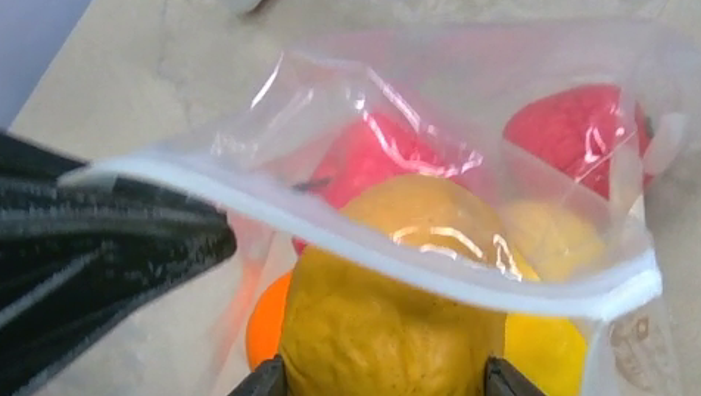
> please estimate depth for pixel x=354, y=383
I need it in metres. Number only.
0.132
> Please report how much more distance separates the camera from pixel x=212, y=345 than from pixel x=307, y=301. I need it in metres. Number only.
0.255
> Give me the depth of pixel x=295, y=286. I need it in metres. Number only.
0.149
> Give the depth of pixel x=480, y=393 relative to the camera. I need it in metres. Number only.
0.138
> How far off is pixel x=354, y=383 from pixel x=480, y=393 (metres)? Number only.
0.029
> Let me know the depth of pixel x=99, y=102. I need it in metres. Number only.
0.505
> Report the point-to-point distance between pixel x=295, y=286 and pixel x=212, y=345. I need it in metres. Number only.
0.269
